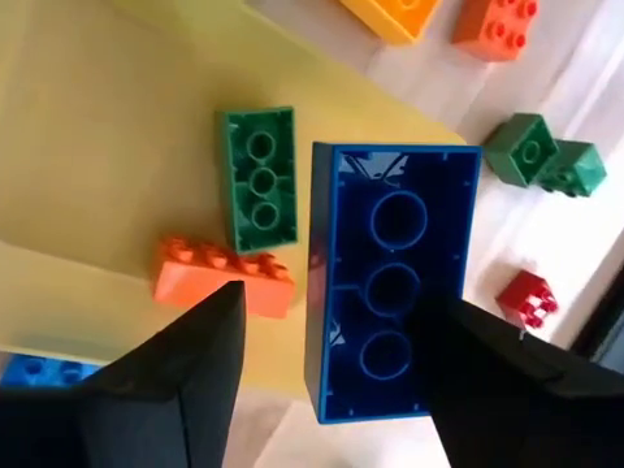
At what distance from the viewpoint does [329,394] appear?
99 mm

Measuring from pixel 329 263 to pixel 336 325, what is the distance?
0.052 ft

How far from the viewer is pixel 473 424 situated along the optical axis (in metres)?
0.076

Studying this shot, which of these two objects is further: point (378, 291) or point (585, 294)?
point (585, 294)

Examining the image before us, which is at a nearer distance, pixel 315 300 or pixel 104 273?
pixel 315 300

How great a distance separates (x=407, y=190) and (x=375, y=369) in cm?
4.2

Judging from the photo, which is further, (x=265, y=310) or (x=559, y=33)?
(x=559, y=33)

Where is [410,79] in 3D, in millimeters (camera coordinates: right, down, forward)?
(53, -85, 236)

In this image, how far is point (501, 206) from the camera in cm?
29.9

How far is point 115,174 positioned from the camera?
0.181 m

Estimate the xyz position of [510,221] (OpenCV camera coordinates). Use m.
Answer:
(0.139, -0.009, 0.308)

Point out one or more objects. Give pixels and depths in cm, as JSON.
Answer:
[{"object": "green block", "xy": [260, 178], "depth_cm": 19.2}, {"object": "yellow bin", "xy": [60, 156], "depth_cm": 16.9}, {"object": "long blue block", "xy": [390, 278], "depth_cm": 9.8}]

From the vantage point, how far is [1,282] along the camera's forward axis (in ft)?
0.569

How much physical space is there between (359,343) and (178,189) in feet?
0.430

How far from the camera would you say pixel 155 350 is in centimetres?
6.6

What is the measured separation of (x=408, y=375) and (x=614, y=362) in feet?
1.281

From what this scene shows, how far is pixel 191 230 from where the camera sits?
0.204 metres

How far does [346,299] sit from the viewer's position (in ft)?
0.311
